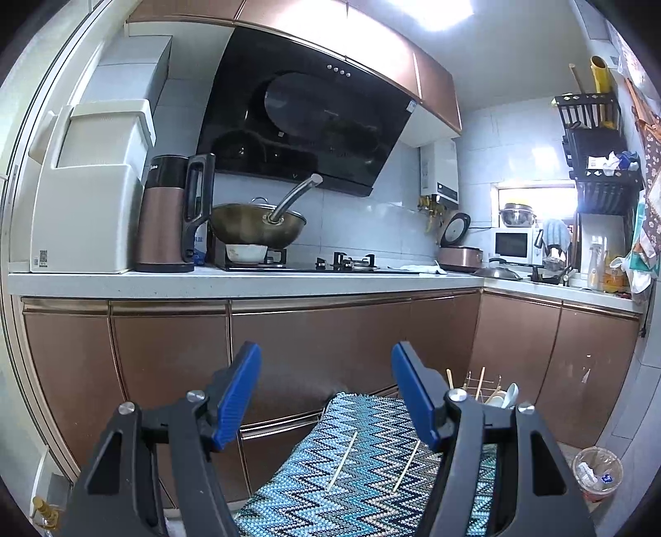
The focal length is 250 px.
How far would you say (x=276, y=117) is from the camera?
2.377 ft

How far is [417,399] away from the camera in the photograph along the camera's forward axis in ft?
0.290

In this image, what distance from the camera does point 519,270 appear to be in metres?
1.331

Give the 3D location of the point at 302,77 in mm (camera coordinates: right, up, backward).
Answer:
(-92, 739, -712)

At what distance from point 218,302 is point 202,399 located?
1.418 feet

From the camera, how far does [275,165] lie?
38.84 inches

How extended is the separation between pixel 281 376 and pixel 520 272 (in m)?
1.440

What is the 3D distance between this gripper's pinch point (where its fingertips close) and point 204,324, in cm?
41.8

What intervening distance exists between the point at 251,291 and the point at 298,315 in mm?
129

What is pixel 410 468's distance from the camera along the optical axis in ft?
1.229

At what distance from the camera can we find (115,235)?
35.4 centimetres

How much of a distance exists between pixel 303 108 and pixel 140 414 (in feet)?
3.161

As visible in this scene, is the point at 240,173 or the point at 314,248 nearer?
the point at 240,173

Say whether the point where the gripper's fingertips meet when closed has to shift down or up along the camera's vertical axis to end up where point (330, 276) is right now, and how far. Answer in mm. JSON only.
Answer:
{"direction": "up", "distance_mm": 38}

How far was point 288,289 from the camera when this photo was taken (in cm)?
55.7

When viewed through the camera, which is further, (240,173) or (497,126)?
(497,126)

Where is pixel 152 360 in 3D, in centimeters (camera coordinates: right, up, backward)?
(-35.3, -16.7, -40.4)

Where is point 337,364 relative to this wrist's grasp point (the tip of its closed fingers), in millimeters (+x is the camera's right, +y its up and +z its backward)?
(29, -201, -535)

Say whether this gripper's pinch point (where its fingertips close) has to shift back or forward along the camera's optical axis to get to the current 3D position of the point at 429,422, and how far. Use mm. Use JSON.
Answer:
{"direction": "back", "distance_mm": 56}

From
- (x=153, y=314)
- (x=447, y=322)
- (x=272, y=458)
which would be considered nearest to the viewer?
(x=153, y=314)

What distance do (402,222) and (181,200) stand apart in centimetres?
135.4

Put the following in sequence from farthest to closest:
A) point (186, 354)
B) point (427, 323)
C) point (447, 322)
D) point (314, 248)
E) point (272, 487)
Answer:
point (314, 248), point (447, 322), point (427, 323), point (186, 354), point (272, 487)

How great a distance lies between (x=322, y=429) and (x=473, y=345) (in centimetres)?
100.3

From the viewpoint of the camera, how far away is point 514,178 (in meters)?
1.351

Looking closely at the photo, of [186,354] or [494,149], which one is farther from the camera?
[494,149]

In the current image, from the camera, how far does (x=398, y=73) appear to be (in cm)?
88.0

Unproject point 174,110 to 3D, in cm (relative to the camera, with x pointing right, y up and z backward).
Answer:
(-67.2, 73.8, -78.4)
